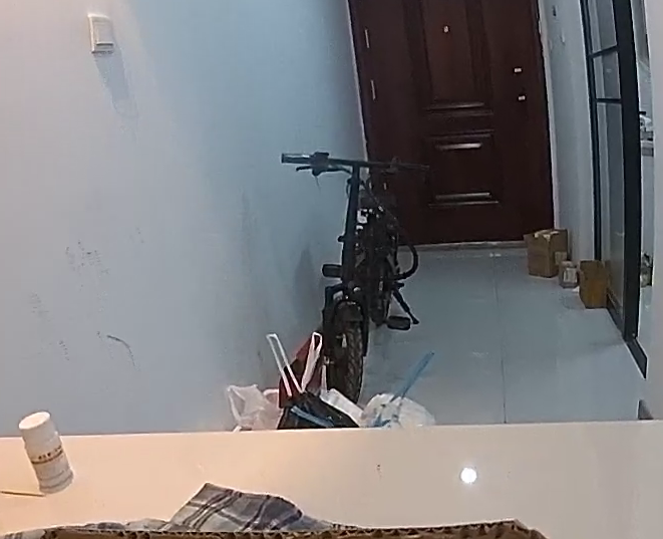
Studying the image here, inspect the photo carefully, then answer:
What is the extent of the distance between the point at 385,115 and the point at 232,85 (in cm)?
220.5

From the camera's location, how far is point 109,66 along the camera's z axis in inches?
50.96

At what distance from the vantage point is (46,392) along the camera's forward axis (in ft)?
3.313

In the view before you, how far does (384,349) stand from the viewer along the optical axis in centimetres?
259.0

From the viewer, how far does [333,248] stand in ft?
10.190

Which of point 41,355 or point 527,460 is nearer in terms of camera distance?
point 527,460

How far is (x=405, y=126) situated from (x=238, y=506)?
3854mm

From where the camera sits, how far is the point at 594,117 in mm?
2783

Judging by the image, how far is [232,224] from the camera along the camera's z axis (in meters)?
1.910

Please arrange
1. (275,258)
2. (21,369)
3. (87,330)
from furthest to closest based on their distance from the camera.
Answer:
(275,258)
(87,330)
(21,369)

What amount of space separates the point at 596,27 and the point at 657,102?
1.302m

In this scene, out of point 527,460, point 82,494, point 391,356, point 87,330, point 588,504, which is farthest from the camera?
point 391,356

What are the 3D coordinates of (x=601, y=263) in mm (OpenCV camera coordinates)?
(1294, -79, 2807)

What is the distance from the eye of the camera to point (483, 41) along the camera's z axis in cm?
377.4

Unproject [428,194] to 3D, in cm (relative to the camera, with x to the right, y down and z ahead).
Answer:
(64.0, -52.0, 411.6)

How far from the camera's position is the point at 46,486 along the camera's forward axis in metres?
0.460

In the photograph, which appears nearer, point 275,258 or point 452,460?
point 452,460

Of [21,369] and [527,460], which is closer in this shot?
[527,460]

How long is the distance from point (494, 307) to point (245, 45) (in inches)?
66.54

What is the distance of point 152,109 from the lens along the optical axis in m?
1.475

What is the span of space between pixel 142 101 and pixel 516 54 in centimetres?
299.1

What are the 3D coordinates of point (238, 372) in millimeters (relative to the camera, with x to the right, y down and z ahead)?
(-285, 309, 1851)

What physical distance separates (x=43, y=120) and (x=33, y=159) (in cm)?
8.3
